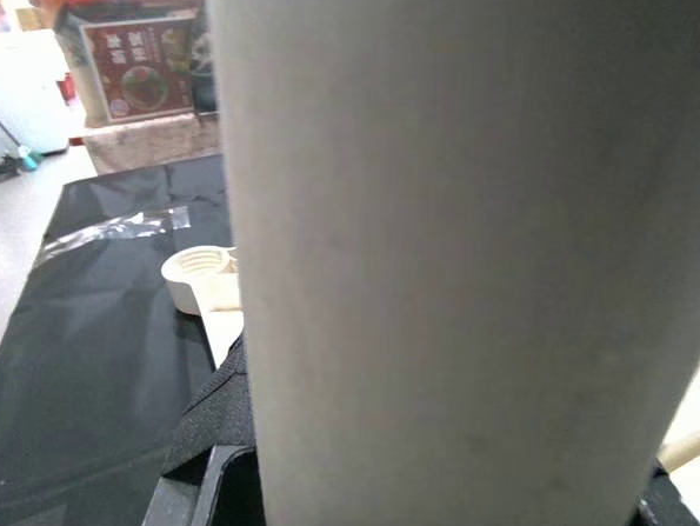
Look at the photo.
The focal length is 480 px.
depth at the leg at x=437, y=260	4.4 centimeters
the spot at x=193, y=494 depth from viewpoint	6.1 centimeters
depth at the socket at x=198, y=279	37.7 centimeters
the spot at x=161, y=353 depth	36.1 centimeters
